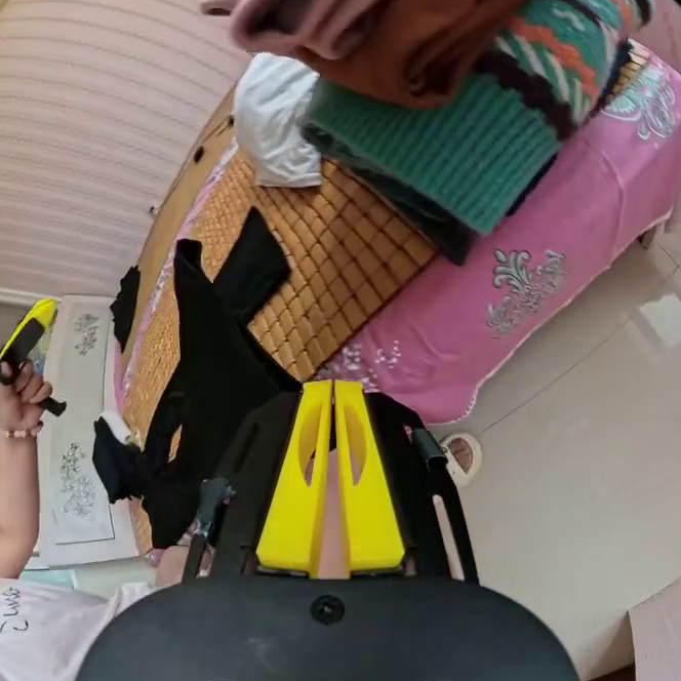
lens-to-point (495, 276) distance (mm) ... 247
3D distance between point (363, 376) and point (450, 217) (mm) ... 181
farther from camera (point (137, 352) vs point (363, 376)) ... point (137, 352)
point (221, 193) camera range (mm) ... 758
